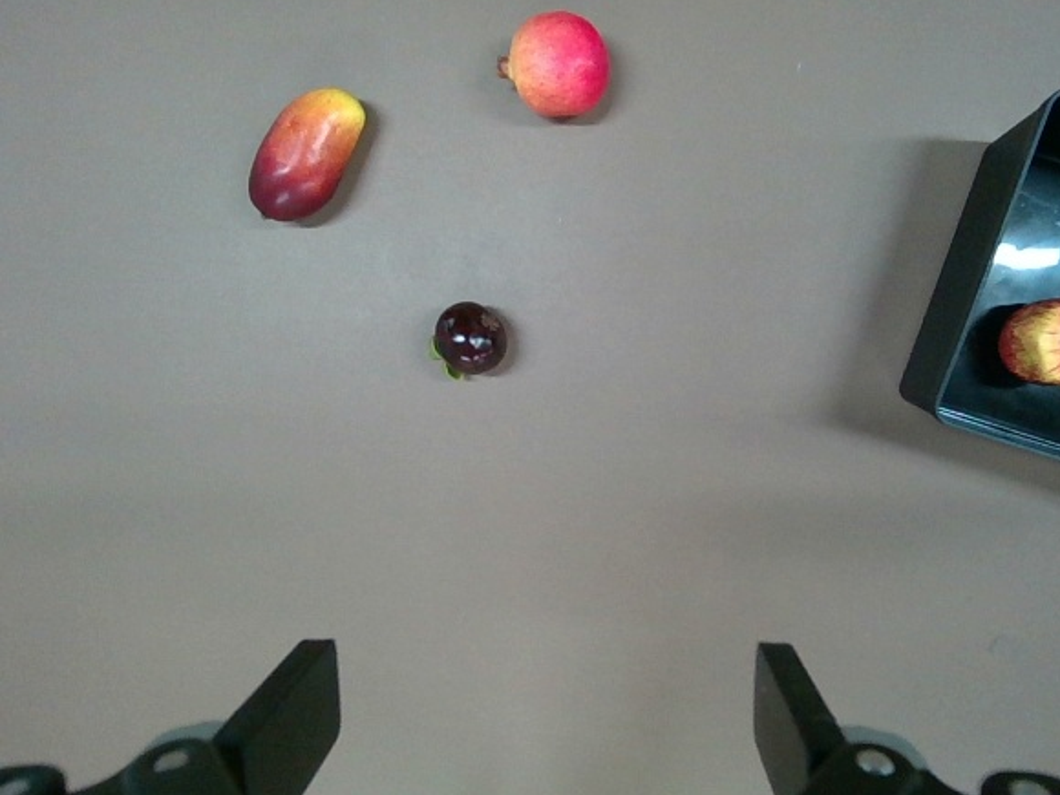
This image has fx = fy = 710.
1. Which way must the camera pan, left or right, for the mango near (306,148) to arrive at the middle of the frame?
left
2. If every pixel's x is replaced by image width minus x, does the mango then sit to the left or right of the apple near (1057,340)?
right
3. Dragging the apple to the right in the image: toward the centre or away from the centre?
away from the centre
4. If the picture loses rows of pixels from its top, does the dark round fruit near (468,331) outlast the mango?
yes
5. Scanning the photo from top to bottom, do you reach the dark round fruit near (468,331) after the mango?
yes
